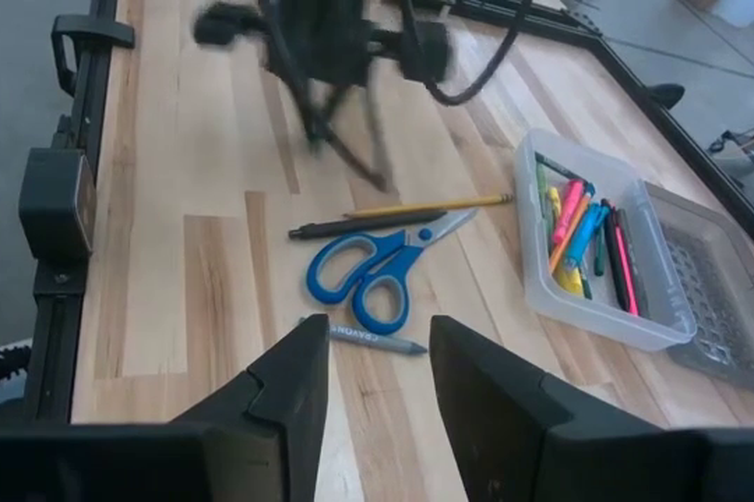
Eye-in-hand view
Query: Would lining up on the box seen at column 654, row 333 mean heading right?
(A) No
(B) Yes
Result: B
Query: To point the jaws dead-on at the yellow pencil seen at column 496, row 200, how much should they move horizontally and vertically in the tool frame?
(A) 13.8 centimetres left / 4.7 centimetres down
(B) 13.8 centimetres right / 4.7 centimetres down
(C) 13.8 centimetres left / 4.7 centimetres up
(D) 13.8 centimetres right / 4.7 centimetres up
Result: B
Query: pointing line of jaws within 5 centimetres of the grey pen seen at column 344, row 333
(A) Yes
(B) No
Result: B
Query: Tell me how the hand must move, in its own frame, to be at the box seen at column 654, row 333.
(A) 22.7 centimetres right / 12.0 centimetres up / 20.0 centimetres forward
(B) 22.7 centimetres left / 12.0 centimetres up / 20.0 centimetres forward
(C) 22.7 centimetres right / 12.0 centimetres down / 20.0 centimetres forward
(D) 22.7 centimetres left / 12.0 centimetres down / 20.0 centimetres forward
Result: C
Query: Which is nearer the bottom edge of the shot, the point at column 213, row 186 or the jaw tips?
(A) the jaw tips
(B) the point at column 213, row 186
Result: A
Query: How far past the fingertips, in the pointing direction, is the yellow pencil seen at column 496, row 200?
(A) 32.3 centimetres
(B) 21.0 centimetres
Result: A
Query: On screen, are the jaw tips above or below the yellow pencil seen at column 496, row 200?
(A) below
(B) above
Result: A
